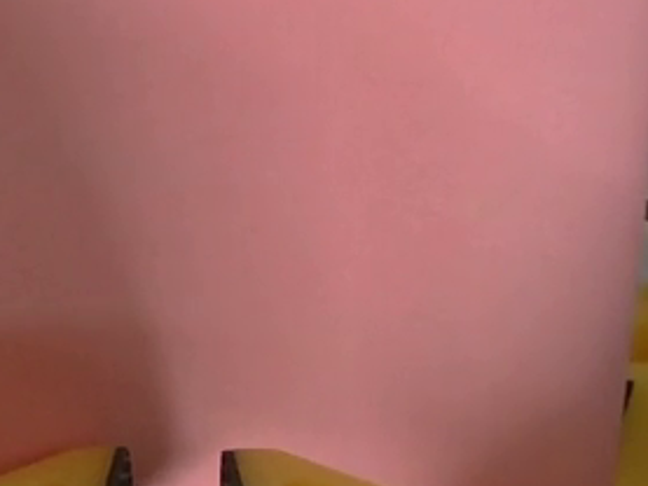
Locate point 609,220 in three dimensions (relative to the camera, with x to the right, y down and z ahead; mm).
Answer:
(35, -3, 124)

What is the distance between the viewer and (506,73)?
0.366 feet

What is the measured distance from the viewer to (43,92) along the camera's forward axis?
7.8 centimetres

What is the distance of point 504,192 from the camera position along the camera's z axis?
0.116 m

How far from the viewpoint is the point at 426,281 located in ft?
0.373

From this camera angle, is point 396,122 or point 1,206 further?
point 396,122

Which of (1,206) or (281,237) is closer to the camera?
(1,206)

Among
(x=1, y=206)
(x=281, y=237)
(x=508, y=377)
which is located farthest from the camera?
(x=508, y=377)

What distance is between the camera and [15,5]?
74mm

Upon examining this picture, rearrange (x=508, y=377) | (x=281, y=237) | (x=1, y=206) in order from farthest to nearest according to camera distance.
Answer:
(x=508, y=377)
(x=281, y=237)
(x=1, y=206)

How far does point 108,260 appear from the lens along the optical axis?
0.088 m

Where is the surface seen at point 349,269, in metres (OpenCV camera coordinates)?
(0.003, 0.003, 0.108)

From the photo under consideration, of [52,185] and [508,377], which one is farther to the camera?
[508,377]

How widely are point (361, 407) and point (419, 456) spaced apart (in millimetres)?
11

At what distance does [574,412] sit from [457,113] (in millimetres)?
45

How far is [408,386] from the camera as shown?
0.378 feet

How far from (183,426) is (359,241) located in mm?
29

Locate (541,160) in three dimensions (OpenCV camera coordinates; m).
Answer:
(0.026, -0.010, 0.117)

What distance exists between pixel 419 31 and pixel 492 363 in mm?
43

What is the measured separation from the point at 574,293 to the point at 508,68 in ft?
0.103

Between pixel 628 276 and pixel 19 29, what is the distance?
3.42 inches

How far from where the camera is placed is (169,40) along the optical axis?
8.6cm

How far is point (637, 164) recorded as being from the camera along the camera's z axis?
0.407 ft
